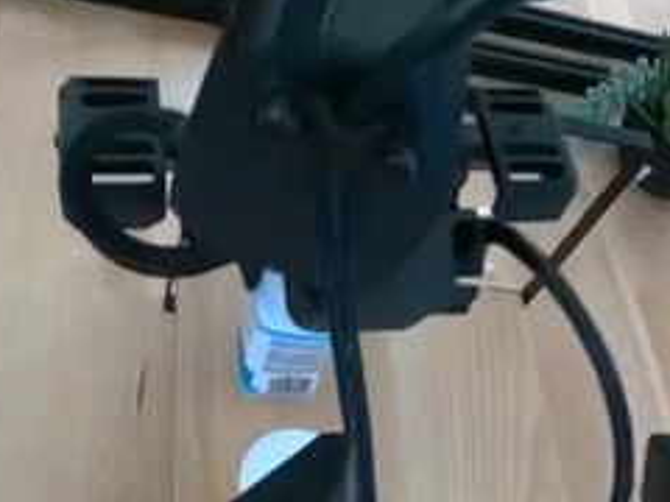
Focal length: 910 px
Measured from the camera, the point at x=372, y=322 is 273 millimetres away.
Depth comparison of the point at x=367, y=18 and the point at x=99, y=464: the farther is the point at x=99, y=464.
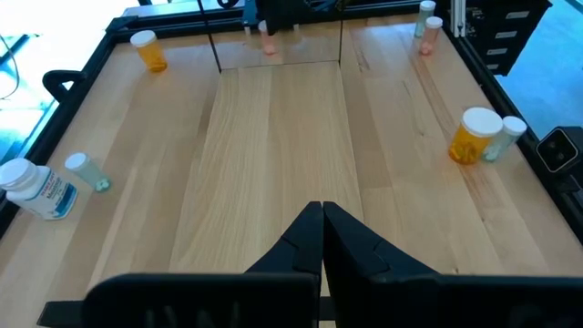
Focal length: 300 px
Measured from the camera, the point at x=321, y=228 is 82 millimetres away.
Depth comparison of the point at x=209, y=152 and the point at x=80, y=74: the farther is the point at x=80, y=74.
